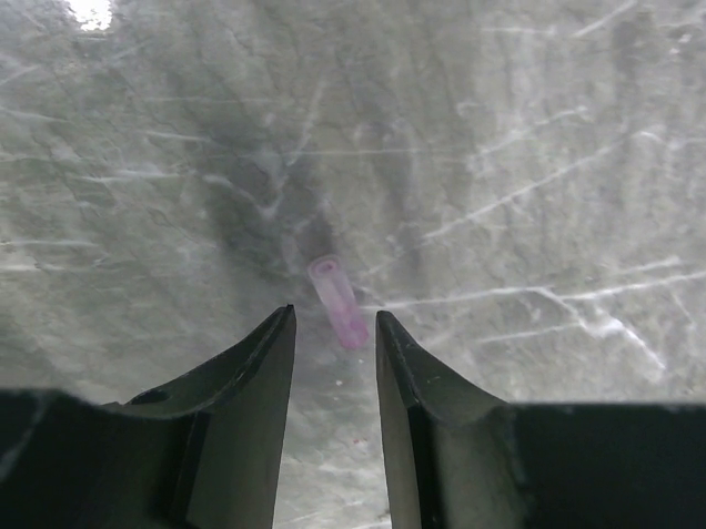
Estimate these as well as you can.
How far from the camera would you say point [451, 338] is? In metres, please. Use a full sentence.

From where the picture was taken, point [451, 338] is about 0.199 m away.

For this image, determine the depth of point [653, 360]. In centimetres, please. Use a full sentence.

The estimated depth of point [653, 360] from the camera is 26.5 cm.

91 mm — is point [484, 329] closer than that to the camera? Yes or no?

no

